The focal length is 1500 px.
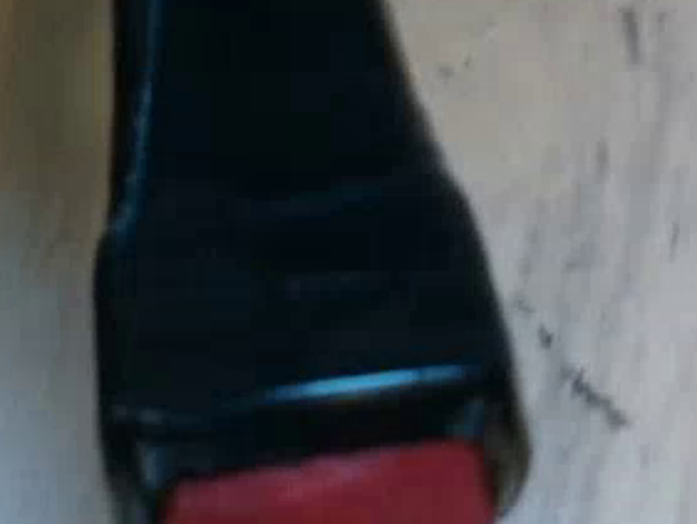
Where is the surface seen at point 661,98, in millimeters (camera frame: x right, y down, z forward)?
(63, -33, 309)

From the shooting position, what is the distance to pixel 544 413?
0.922 ft

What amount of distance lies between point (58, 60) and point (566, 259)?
0.111 m

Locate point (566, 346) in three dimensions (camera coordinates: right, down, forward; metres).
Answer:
(0.041, 0.016, 0.286)

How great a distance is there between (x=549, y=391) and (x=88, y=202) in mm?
97

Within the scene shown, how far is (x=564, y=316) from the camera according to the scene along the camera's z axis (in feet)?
0.948

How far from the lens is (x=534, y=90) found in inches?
12.16

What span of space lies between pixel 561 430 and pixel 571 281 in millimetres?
30

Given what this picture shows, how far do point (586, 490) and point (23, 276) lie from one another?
113 mm

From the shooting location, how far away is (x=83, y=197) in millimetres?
296

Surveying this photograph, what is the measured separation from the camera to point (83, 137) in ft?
0.987

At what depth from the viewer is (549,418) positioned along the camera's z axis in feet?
0.921

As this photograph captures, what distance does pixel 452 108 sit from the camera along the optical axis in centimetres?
30.7

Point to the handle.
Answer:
(251, 132)

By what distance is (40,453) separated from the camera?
0.274 m
